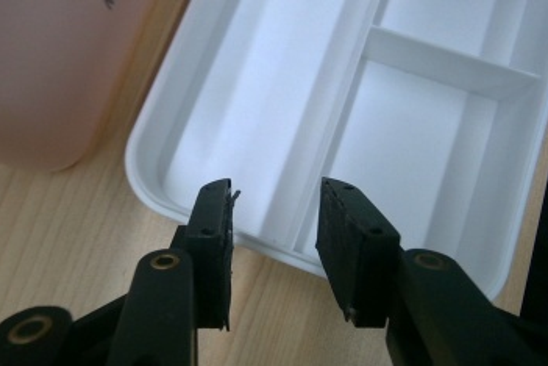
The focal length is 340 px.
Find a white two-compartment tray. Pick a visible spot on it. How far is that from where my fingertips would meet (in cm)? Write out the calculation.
Where the fingertips would meet: pixel (269, 210), depth ≈ 11.4 cm
White two-compartment tray: pixel (386, 96), depth ≈ 16.9 cm
Forward = object depth - fingertip depth = 16.9 - 11.4 = 5.5 cm
Right of the fingertips ≈ 6.3 cm
Down from the fingertips ≈ -5.3 cm
Straight-line distance = sqrt(forward^2 + right^2 + down^2) = sqrt(5.5^2 + 6.3^2 + (-5.3)^2) = 9.9 cm
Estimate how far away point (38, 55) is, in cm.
12.0
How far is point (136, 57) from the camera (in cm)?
17.9
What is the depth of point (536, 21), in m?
0.163
